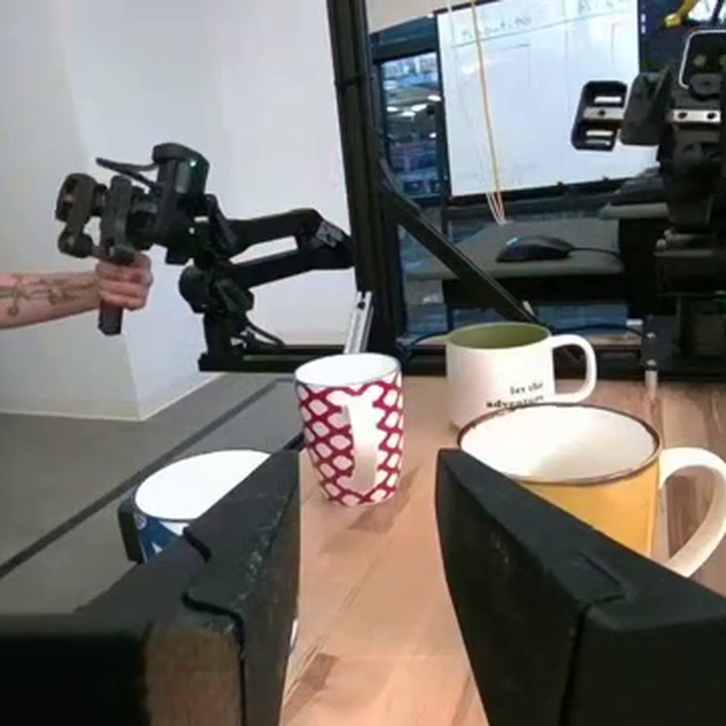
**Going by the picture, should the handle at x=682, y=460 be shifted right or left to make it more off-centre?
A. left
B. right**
B

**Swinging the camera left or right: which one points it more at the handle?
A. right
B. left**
A

